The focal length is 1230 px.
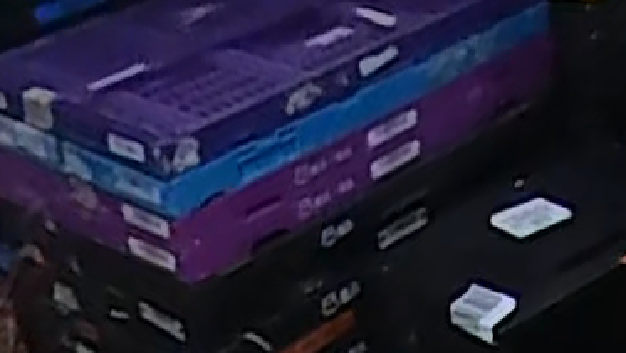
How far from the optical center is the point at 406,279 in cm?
135.2

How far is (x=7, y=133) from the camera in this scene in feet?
4.278

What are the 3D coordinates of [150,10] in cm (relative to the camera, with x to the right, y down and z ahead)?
(-17.8, -18.2, 137.7)

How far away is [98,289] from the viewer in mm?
1334

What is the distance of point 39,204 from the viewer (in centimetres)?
133.2

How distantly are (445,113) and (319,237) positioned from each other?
21.8 cm

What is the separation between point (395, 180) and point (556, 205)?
0.188 meters

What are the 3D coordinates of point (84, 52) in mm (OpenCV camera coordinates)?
(-244, -133, 1353)

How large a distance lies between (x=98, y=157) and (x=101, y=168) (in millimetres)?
12

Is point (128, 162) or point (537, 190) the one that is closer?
point (128, 162)

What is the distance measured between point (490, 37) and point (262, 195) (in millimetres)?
352

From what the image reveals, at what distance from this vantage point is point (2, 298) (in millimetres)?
1465

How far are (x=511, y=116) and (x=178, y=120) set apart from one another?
0.418 metres

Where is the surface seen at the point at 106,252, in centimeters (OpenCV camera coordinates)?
(-21.1, 7.8, 128.8)

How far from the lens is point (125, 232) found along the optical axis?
1.238 metres

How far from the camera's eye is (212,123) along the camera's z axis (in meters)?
1.148

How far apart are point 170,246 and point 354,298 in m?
0.240

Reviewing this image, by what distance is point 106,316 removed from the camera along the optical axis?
133.5cm

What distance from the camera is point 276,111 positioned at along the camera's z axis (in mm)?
1189

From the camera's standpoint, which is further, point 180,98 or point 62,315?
point 62,315

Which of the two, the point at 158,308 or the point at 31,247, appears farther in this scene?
the point at 31,247
